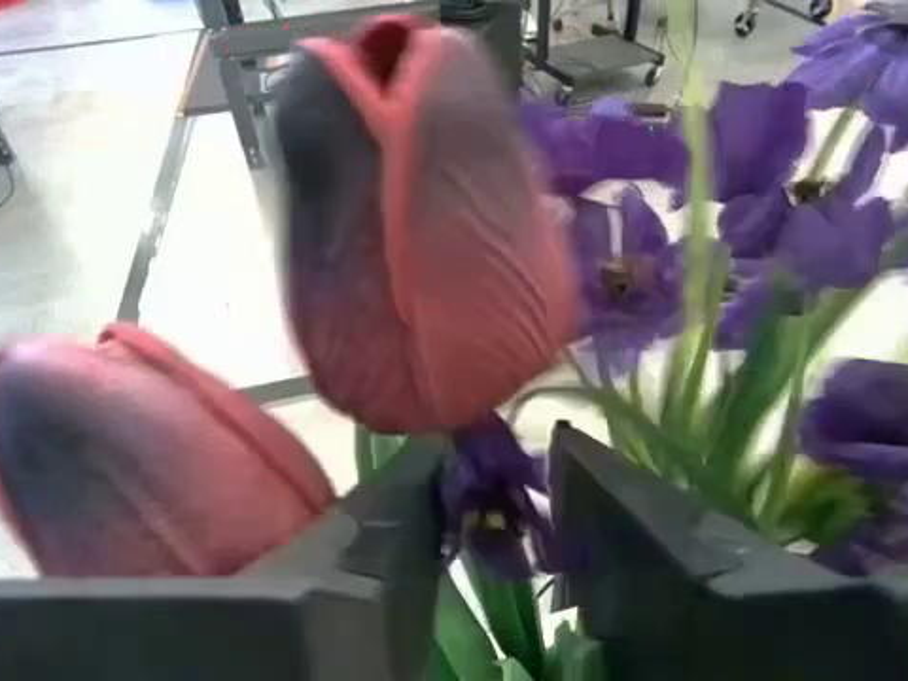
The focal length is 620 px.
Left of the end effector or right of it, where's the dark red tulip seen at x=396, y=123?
Going by the photo, left.

